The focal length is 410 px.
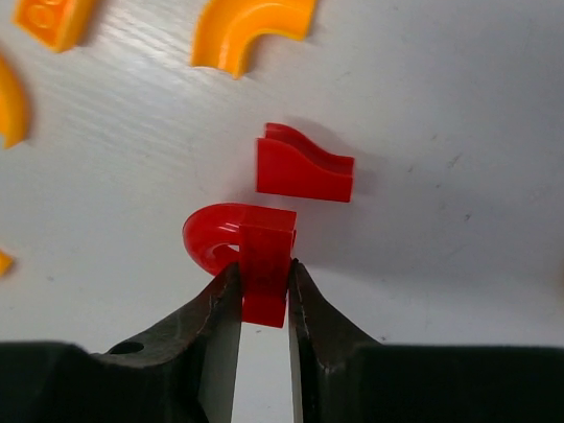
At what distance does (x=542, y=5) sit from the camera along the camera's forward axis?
11.0 cm

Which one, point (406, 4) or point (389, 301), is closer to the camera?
point (406, 4)

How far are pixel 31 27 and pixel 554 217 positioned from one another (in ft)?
0.59

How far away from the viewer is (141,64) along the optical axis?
13.5 cm

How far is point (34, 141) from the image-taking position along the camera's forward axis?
6.22 inches

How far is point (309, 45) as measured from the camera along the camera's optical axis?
124 mm

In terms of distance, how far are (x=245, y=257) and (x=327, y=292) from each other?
0.199 ft

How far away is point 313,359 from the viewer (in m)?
0.03

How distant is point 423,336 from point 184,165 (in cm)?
12.5

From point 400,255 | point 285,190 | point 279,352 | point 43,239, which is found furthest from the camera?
point 43,239

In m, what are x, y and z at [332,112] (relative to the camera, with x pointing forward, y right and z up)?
(0.134, 0.016, 0.032)

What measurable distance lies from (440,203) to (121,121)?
117 millimetres

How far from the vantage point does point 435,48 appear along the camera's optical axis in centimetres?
11.9

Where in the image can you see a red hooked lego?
(238, 241)

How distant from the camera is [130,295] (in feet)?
0.64

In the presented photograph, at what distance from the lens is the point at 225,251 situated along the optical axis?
0.462 ft

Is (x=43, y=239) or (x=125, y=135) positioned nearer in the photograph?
(x=125, y=135)

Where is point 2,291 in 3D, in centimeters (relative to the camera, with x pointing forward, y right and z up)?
(21.0, -14.6, -4.2)
